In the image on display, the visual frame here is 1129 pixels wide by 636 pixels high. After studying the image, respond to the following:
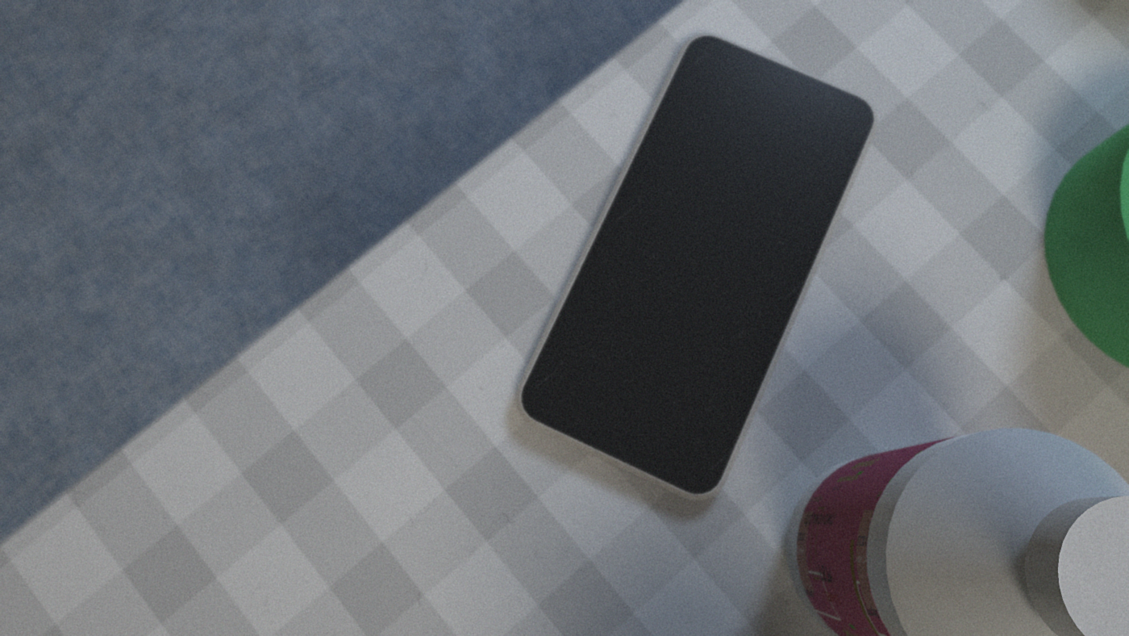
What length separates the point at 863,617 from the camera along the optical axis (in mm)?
244

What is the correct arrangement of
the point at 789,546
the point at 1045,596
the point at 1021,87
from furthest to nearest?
1. the point at 1021,87
2. the point at 789,546
3. the point at 1045,596

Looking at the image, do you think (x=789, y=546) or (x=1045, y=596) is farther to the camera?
(x=789, y=546)

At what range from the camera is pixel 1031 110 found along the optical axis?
34.9cm

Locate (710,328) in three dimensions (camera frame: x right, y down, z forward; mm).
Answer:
(50, 3, 325)

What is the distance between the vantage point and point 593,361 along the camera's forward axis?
32.2cm

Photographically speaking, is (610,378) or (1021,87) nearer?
(610,378)

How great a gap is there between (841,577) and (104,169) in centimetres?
120.3

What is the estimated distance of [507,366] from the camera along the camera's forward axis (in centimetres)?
33.1

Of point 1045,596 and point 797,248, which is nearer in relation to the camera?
point 1045,596

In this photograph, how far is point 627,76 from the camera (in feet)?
1.158

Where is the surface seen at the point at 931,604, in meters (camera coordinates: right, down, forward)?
(0.080, 0.062, 0.207)

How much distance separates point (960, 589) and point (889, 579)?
18 millimetres

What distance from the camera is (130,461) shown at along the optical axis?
324 mm

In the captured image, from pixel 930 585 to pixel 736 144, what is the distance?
179 millimetres

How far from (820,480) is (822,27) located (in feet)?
0.553

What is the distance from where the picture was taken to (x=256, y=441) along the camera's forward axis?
326mm

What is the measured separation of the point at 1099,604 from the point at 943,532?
0.038 m

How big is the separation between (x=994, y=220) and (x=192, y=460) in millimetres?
294

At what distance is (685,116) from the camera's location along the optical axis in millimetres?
341

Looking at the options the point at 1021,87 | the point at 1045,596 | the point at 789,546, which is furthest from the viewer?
the point at 1021,87

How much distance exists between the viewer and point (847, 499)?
0.262 metres

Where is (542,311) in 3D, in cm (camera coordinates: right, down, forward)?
(-0.8, -0.2, 33.4)
